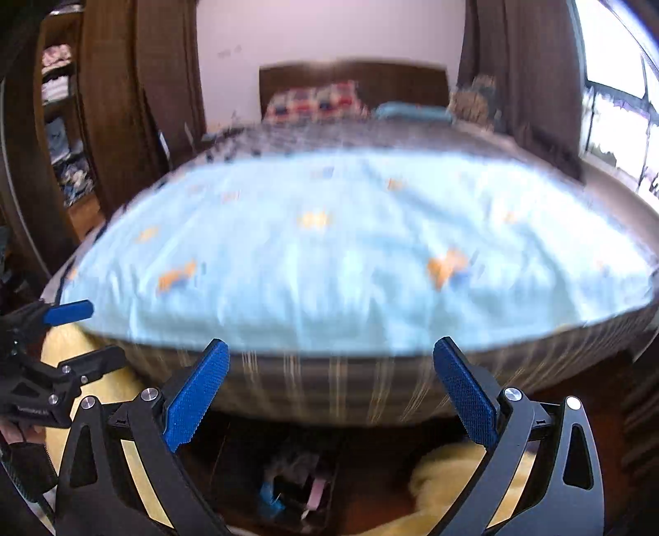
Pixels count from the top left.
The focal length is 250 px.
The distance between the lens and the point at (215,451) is 459 mm.
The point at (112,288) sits 246 mm from the camera.
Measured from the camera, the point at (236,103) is 1622 mm away.
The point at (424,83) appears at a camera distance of 1447 mm.
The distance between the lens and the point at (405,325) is 202 mm.
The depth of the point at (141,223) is 387 mm.
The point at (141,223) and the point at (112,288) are 196 mm apart.
